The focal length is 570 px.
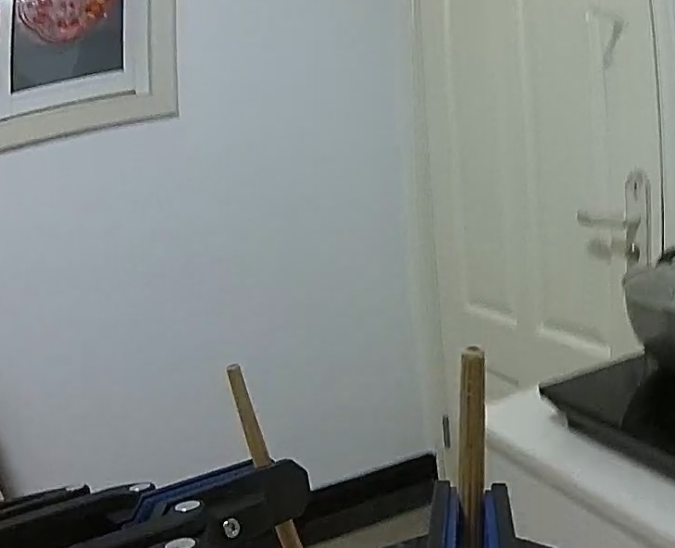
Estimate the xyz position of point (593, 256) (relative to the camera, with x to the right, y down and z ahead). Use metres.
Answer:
(0.497, -0.043, 1.045)

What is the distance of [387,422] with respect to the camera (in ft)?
5.882

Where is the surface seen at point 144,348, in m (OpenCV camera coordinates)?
(-0.542, 0.188, 1.530)

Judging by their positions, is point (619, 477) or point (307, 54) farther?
point (307, 54)

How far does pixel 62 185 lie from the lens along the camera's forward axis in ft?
4.647

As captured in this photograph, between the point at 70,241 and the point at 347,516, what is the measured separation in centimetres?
118.7

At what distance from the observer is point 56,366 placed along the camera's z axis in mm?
1449

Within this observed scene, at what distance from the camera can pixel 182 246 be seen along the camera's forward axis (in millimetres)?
1538

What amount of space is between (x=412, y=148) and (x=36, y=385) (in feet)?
4.179

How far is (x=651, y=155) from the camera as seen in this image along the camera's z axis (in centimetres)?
86.5

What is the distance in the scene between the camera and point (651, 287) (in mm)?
532

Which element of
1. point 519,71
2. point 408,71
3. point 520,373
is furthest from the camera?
point 408,71

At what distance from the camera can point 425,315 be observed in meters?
1.751

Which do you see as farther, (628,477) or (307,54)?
(307,54)

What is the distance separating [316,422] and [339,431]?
0.278ft

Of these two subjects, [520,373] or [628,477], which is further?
[520,373]

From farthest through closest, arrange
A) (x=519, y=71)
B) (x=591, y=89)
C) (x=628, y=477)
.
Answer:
1. (x=519, y=71)
2. (x=591, y=89)
3. (x=628, y=477)

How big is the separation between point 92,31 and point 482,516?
68.32 inches

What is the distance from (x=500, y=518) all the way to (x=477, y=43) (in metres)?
1.397

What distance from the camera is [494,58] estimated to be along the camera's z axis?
125.8cm

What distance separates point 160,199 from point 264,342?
0.502 m

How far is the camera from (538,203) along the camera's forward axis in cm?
118.9

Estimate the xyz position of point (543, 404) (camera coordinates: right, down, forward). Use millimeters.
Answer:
(231, 146, 608)
